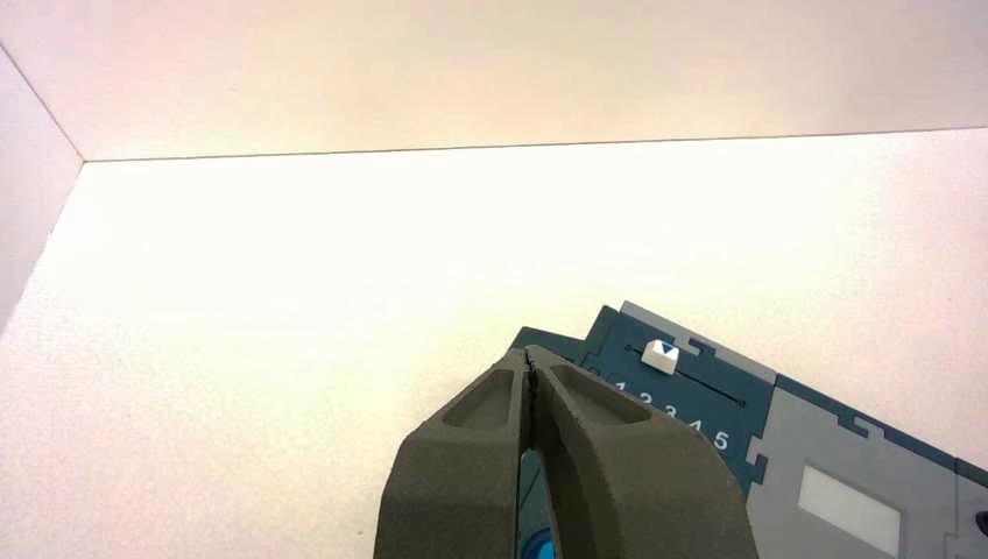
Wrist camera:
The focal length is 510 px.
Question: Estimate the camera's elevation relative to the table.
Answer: Around 35.1 centimetres

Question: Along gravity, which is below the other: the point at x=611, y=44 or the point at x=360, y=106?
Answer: The point at x=360, y=106

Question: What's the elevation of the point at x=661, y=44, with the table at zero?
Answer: Around 11.0 centimetres

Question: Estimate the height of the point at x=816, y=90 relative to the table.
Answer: Around 6.0 centimetres

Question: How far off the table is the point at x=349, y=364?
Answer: Around 0.0 centimetres

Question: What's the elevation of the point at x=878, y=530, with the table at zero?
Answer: Around 8.6 centimetres

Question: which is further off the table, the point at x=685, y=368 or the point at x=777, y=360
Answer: The point at x=685, y=368

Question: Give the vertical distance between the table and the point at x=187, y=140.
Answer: Around 2.1 centimetres

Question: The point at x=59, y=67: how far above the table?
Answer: Around 9.4 centimetres

